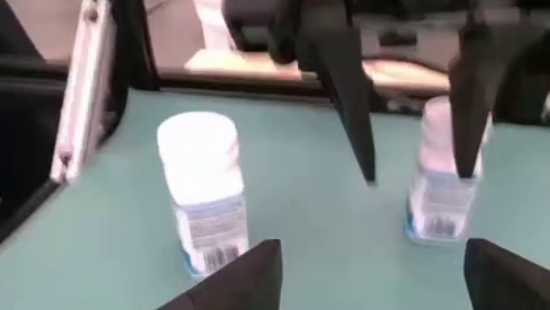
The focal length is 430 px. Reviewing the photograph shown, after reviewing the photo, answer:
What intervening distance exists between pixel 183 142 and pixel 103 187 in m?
0.136

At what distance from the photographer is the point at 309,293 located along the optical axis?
23.3 centimetres

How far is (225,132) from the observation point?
22.3 cm

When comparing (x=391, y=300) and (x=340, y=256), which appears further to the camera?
(x=340, y=256)

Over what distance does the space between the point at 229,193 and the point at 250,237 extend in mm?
62

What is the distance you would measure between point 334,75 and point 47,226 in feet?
0.688

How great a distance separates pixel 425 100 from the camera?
0.402 metres

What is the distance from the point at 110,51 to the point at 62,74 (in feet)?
0.345

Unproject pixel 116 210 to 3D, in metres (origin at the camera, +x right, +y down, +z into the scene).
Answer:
(-0.105, 0.038, 0.299)

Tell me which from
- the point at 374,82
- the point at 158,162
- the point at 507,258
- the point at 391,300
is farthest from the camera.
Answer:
the point at 374,82

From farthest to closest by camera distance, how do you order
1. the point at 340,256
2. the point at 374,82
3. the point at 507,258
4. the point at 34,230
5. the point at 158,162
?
the point at 374,82
the point at 158,162
the point at 34,230
the point at 340,256
the point at 507,258

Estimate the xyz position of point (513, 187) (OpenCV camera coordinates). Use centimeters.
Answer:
(18.4, 2.4, 30.5)

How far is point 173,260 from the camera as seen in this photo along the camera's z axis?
258 mm

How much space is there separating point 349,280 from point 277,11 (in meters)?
0.149

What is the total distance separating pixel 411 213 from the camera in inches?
10.44

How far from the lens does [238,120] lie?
0.395m

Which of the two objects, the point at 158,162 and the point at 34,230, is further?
the point at 158,162

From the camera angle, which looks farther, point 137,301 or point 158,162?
point 158,162

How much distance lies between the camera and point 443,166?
0.231 metres

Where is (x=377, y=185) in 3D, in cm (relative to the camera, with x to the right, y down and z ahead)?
(7.7, 2.3, 31.1)

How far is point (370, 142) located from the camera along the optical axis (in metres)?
0.204

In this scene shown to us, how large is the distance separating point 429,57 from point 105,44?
1.079ft

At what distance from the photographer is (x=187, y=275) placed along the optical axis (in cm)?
24.8
